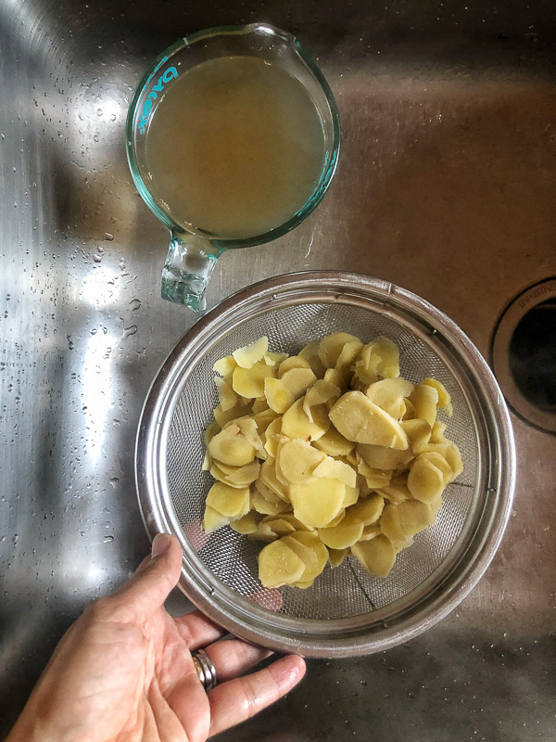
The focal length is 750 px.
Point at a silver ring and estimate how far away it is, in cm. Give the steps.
Location: (204, 669)
Endpoints: (197, 649), (211, 689)
Size in the image = √((211 − 197)² + (689 − 649)²) = 42 px
Actual size ≈ 2.4 cm
Depth = focal length × actual size / size in the image = 750 × 2.4 / 42 = 42.9 cm
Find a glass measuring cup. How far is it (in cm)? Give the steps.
Location: (143, 109)
Endpoints: (170, 299), (259, 26)
Size in the image = √((259 − 170)² + (299 − 26)²) = 287 px
Actual size ≈ 15.2 cm
Depth = focal length × actual size / size in the image = 750 × 15.2 / 287 = 39.7 cm
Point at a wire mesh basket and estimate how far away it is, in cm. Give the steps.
Location: (342, 587)
Endpoints: (264, 284), (386, 646)
Size in the image = √((386 − 264)² + (646 − 284)²) = 382 px
Actual size ≈ 21.2 cm
Depth = focal length × actual size / size in the image = 750 × 21.2 / 382 = 41.6 cm
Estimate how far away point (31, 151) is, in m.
0.433
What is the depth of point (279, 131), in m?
0.398
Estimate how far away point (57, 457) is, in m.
0.452
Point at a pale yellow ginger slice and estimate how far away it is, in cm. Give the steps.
Location: (366, 422)
Endpoints: (334, 405), (408, 444)
Size in the image = √((408 − 334)² + (444 − 405)²) = 84 px
Actual size ≈ 4.4 cm
Depth = focal length × actual size / size in the image = 750 × 4.4 / 84 = 39.3 cm
